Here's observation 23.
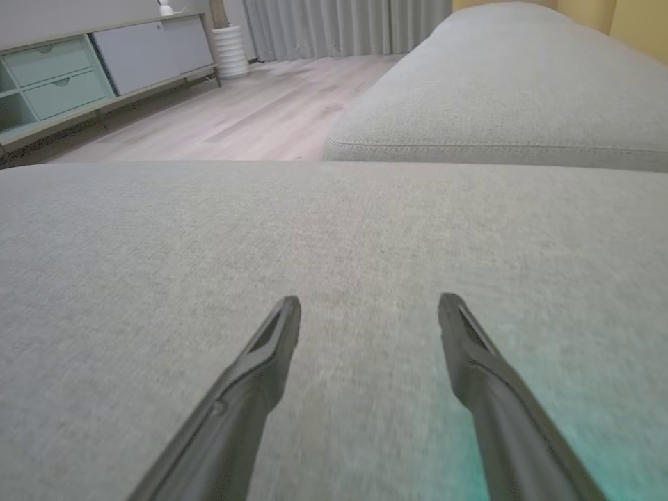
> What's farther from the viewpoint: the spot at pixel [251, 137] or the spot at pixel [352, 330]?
Between the spot at pixel [251, 137] and the spot at pixel [352, 330], the more distant from the lens is the spot at pixel [251, 137].
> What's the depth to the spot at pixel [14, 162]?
The distance from the camera to the spot at pixel [14, 162] is 183.2 centimetres.
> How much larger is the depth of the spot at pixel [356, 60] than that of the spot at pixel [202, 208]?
The extra depth of the spot at pixel [356, 60] over the spot at pixel [202, 208] is 297.2 centimetres.
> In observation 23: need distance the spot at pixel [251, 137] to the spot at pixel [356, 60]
The spot at pixel [251, 137] and the spot at pixel [356, 60] are 201.5 centimetres apart.
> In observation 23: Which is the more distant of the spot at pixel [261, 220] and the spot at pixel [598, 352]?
Of the two, the spot at pixel [261, 220] and the spot at pixel [598, 352], the farther is the spot at pixel [261, 220].
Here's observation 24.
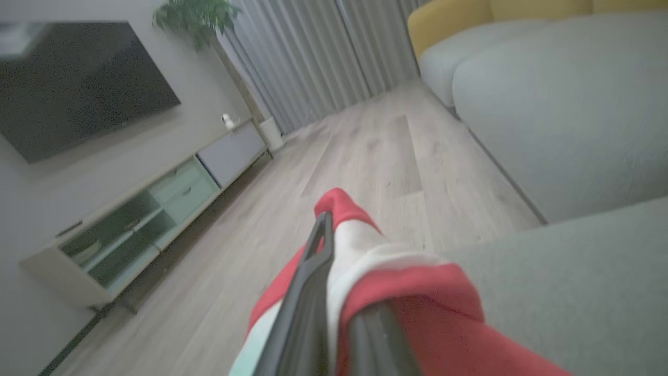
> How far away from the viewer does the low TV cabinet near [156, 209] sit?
The low TV cabinet near [156, 209] sits 157.3 centimetres from the camera.
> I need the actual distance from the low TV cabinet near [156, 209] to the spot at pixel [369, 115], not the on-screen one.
The Euclidean distance from the low TV cabinet near [156, 209] to the spot at pixel [369, 115] measures 202.4 centimetres.
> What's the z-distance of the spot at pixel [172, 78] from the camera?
The z-distance from the camera to the spot at pixel [172, 78] is 228.3 centimetres.
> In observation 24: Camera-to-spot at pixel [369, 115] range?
The camera depth at the spot at pixel [369, 115] is 260.6 centimetres.
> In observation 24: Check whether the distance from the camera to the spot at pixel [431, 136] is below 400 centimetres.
yep
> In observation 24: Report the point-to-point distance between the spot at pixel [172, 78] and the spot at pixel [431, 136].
A straight line from the spot at pixel [172, 78] to the spot at pixel [431, 136] would be 232.5 centimetres long.
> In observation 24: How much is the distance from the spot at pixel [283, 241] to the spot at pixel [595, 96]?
distance from the spot at pixel [283, 241] to the spot at pixel [595, 96] is roughly 114.6 centimetres
